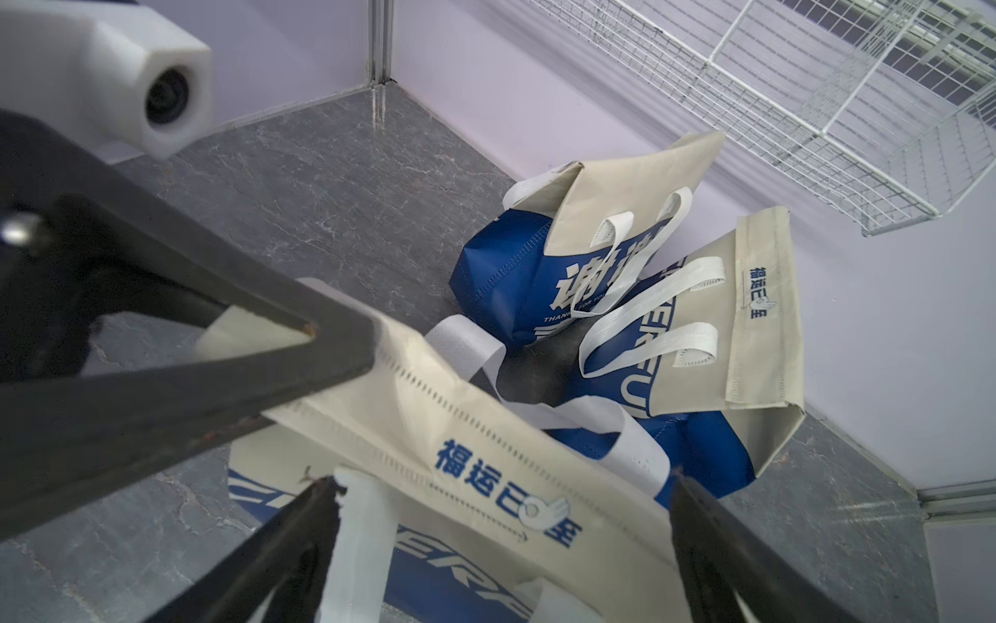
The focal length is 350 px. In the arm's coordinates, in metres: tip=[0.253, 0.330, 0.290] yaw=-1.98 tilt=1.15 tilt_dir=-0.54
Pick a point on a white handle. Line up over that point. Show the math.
White handle: at (693, 338)
Going straight down, the gripper lands at: (496, 506)
Offset right in the image ≈ 0.155 m
Offset up in the image ≈ 0.115 m
Image right, in the arm's axes = (cos(yaw), sin(yaw)) = (cos(-1.98), sin(-1.98)) = (-0.398, -0.917)
Image up, in the arm's axes = (-sin(yaw), cos(yaw)) = (0.917, -0.398)
Move = offset right × image right + offset up × image up = 0.155 × (-0.398, -0.917) + 0.115 × (0.917, -0.398) = (0.044, -0.188) m
Goal = tip + move = (0.253, 0.330) + (0.044, -0.188) = (0.297, 0.142) m
Length of the move = √(0.044² + (-0.188)²) = 0.193 m
Already lined up (within 0.02 m)? 0.193 ≥ 0.02, so no
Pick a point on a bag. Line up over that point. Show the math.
Bag: at (555, 260)
Going straight down, the gripper lands at: (496, 506)
Offset right in the image ≈ 0.068 m
Offset up in the image ≈ 0.185 m
Image right, in the arm's axes = (cos(yaw), sin(yaw)) = (cos(-1.98), sin(-1.98)) = (-0.398, -0.917)
Image up, in the arm's axes = (-sin(yaw), cos(yaw)) = (0.917, -0.398)
Move = offset right × image right + offset up × image up = 0.068 × (-0.398, -0.917) + 0.185 × (0.917, -0.398) = (0.143, -0.136) m
Goal = tip + move = (0.253, 0.330) + (0.143, -0.136) = (0.396, 0.194) m
Length of the move = √(0.143² + (-0.136)²) = 0.197 m
Already lined up (within 0.02 m)? 0.197 ≥ 0.02, so no
